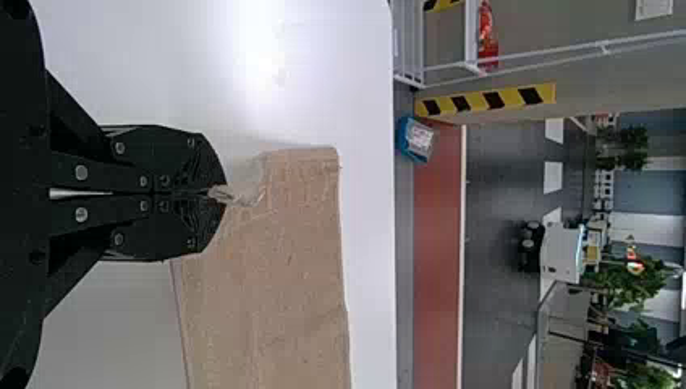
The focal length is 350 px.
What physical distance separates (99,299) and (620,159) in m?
15.07

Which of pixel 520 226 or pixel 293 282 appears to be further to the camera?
pixel 520 226

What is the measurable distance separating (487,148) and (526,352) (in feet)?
11.97

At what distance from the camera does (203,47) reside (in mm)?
331

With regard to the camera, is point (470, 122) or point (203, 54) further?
point (470, 122)

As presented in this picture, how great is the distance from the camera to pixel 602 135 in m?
12.01

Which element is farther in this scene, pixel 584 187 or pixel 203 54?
pixel 584 187

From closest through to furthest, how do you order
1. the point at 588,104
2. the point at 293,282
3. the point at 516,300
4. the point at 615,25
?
the point at 293,282 < the point at 615,25 < the point at 588,104 < the point at 516,300

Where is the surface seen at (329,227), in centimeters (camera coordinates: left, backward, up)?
(1.8, -44.6, -4.4)

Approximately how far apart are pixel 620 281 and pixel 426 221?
23.186 feet

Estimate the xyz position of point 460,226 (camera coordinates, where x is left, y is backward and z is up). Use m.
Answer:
(-0.993, -2.971, -0.280)

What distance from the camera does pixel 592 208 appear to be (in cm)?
1251.7

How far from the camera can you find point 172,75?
0.31 meters

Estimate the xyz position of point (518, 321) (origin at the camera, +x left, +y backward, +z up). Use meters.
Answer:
(-2.429, -4.821, -1.782)

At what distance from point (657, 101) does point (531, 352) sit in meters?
4.99

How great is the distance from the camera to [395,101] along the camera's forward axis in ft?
6.84

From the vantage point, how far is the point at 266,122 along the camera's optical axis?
390 millimetres

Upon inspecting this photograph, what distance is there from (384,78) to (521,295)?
17.144 feet

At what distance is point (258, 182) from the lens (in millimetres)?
369

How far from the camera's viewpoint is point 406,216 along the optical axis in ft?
7.36

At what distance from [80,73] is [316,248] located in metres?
0.29

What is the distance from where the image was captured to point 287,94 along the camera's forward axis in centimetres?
41.1

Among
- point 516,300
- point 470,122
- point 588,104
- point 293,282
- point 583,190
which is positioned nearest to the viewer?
point 293,282
